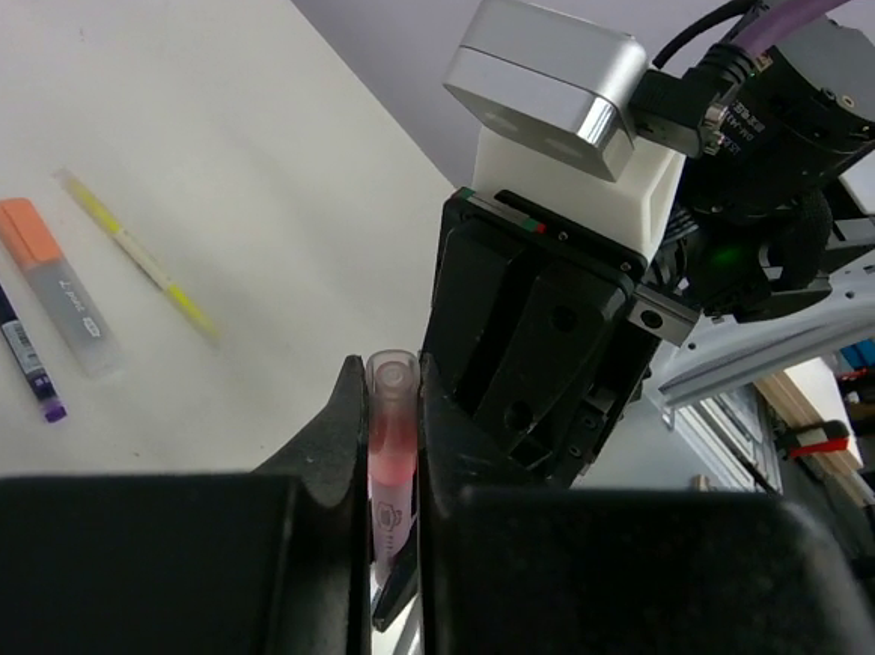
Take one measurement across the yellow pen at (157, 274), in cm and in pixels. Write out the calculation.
Physical span: about 14.9 cm
Endpoints: (59, 170), (217, 338)
Span in the image = sqrt((217 - 59)^2 + (338 - 170)^2) = 231 px
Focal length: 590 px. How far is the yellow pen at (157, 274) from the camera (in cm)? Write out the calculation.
Distance = focal length * physical span / span in the image = 590 * 14.9 / 231 = 38.1 cm
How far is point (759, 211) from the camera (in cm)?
20.2
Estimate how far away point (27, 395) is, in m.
0.308
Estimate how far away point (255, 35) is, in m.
0.595
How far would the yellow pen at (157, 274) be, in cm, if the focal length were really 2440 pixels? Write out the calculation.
Distance = focal length * physical span / span in the image = 2440 * 14.9 / 231 = 157.4 cm
